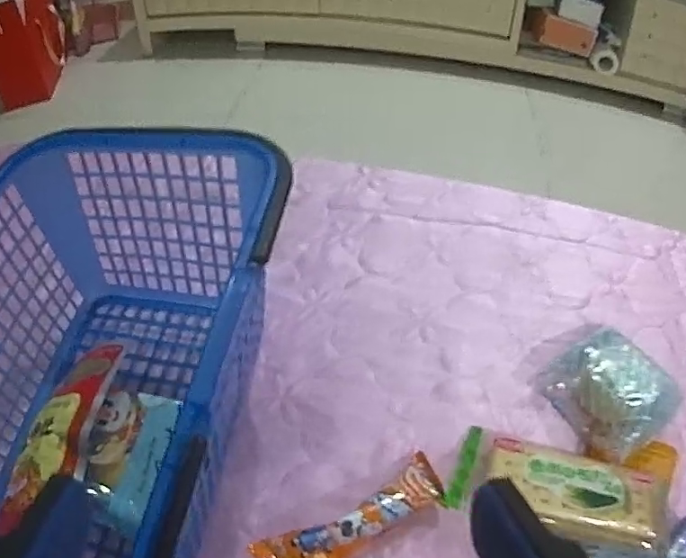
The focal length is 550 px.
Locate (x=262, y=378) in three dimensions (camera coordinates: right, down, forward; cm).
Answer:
(-4.9, 6.1, 33.2)

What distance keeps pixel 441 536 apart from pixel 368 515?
1.99 inches

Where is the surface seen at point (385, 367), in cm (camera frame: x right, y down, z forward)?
(2.7, 5.5, 33.9)

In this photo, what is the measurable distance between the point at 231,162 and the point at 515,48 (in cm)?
137.6

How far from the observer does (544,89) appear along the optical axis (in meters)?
1.454

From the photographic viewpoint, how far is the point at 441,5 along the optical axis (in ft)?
4.463

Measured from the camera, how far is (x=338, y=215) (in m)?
0.429

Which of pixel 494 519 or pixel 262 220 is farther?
pixel 262 220

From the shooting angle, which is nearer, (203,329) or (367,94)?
(203,329)

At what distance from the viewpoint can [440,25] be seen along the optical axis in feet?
4.601

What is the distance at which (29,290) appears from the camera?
0.305m

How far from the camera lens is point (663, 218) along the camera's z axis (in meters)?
1.134

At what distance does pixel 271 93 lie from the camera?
4.551 feet

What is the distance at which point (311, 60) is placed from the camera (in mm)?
1511

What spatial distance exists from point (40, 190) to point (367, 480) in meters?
0.261

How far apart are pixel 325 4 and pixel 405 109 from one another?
39.7 centimetres

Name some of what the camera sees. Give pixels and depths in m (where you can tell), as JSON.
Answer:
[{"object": "orange stick pack", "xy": [348, 526], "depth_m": 0.243}, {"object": "green biscuit pack", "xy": [574, 494], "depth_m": 0.255}, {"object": "clear bag", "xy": [610, 386]}]

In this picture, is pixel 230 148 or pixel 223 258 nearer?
pixel 230 148
